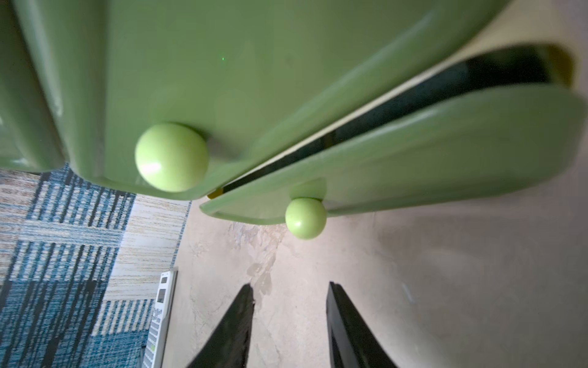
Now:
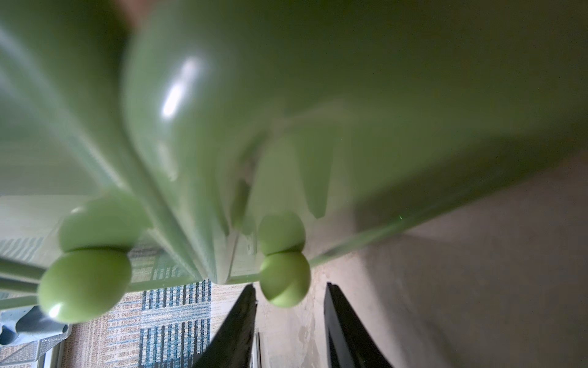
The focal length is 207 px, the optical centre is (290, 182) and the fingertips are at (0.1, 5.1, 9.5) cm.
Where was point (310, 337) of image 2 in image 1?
[264, 271]
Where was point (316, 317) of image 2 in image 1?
[278, 256]
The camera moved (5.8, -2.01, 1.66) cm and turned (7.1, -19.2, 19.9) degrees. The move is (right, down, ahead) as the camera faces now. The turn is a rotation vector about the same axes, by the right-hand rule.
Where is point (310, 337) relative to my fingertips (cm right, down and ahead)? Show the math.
In image 1: (264, 271)
Lens distortion: small
Without the rotation = (264, 271) rotated by (-7.1, 19.2, -19.9) degrees = (374, 299)
Parallax in x = 374 - 310 = 64 px
Pixels from centre = 374 - 290 = 84 px
Depth = (focal length · move right - pixels from centre · move ahead) / parallax = (207 · 5.8 - 84 · 1.66) / 64 = (1200.6 - 139.44) / 64 = 1061.16 / 64 = 16.6 cm
Right of the camera ≈ 1.6 cm
Down from the camera ≈ 11.6 cm
Offset = (right, down, depth) - fingertips = (1.6, 11.6, 16.6) - (0.1, 5.1, 9.5) = (1.5, 6.5, 7.1) cm
Between the fingers? no
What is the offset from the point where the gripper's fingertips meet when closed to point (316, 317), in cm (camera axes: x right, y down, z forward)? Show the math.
In image 1: (278, 256)
Lens distortion: small
Without the rotation = (278, 256) rotated by (-7.1, 19.2, -19.9) degrees = (384, 279)
Parallax in x = 384 - 316 = 68 px
Pixels from centre = 384 - 290 = 94 px
Depth = (focal length · move right - pixels from centre · move ahead) / parallax = (207 · 5.8 - 94 · 1.66) / 68 = (1200.6 - 156.04) / 68 = 1044.56 / 68 = 15.4 cm
Right of the camera ≈ 2.0 cm
Down from the camera ≈ 9.4 cm
Offset = (right, down, depth) - fingertips = (2.0, 9.4, 15.4) - (0.1, 5.1, 9.5) = (1.9, 4.3, 5.9) cm
Between the fingers? no
